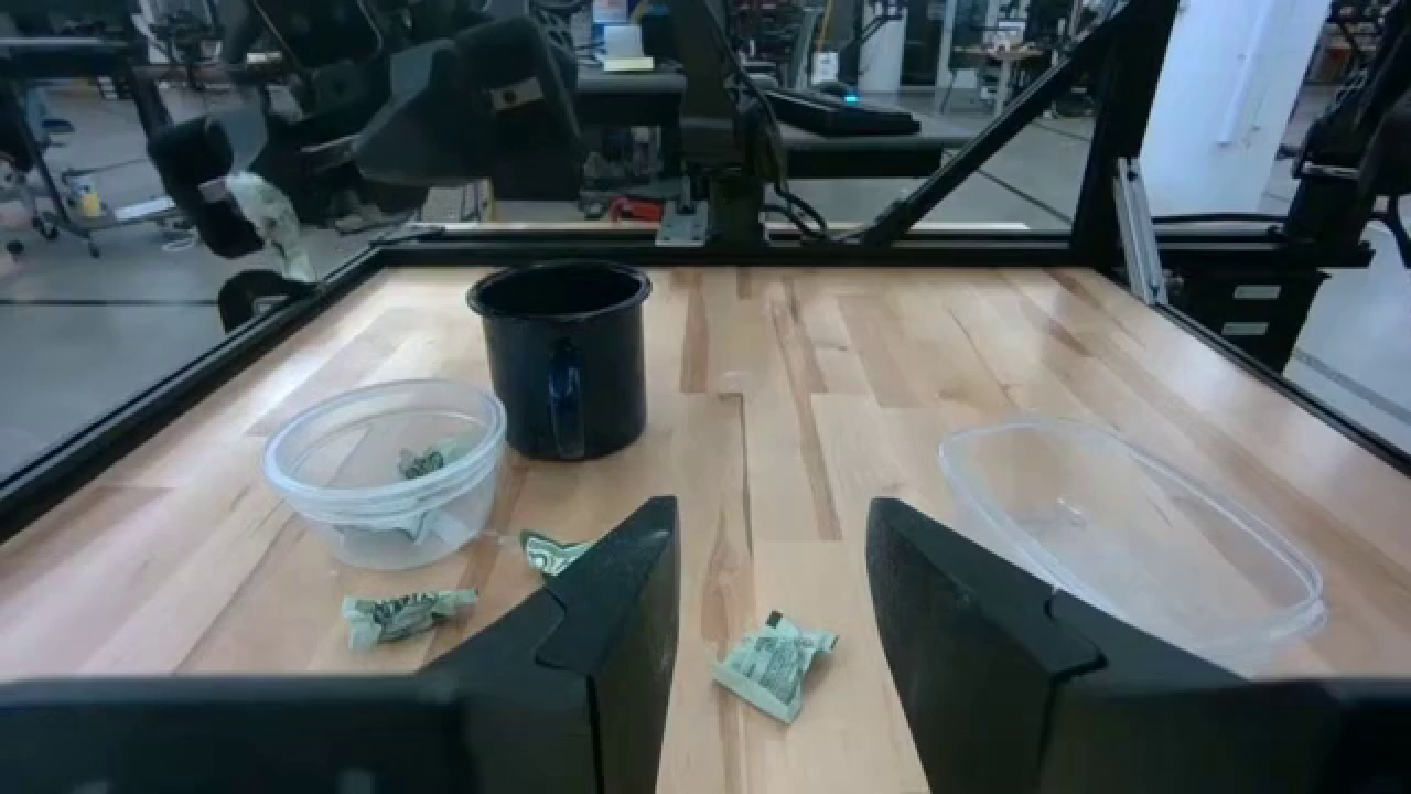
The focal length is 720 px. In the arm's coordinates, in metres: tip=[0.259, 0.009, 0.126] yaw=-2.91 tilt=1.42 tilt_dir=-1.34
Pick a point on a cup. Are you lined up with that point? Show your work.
Cup: at (386, 466)
Going straight down, the gripper lands: below the image
Offset right in the image ≈ -0.192 m
Offset up in the image ≈ 0.245 m
Image right, in the arm's axes = (cos(yaw), sin(yaw)) = (cos(-2.91), sin(-2.91)) = (-0.973, -0.230)
Image up, in the arm's axes = (-sin(yaw), cos(yaw)) = (0.230, -0.973)
Move = offset right · image right + offset up · image up = -0.192 · (-0.973, -0.230) + 0.245 · (0.230, -0.973) = (0.243, -0.194) m
New position = tip + move = (0.259, 0.009) + (0.243, -0.194) = (0.502, -0.185) m
Length of the move = √(0.243² + (-0.194)²) = 0.311 m
Lined up (within 0.02 m)? 0.311 ≥ 0.02, so no
